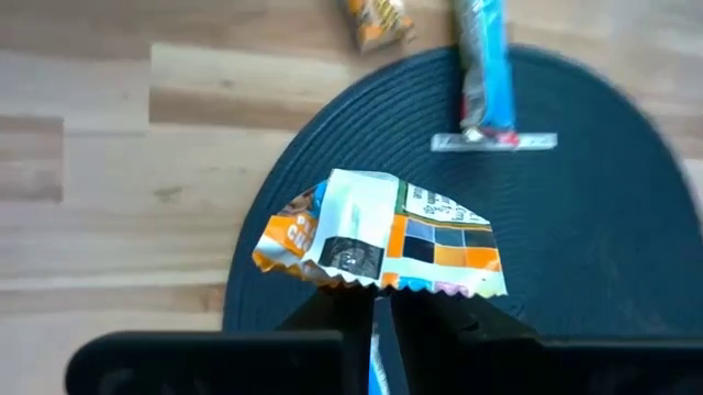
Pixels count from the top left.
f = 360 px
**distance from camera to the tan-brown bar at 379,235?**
7.5 centimetres

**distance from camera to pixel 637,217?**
28.2 centimetres

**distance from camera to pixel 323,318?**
6.2 centimetres

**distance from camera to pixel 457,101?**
23.7 centimetres

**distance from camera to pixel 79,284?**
18.6 centimetres

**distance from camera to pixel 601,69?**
27.0 centimetres

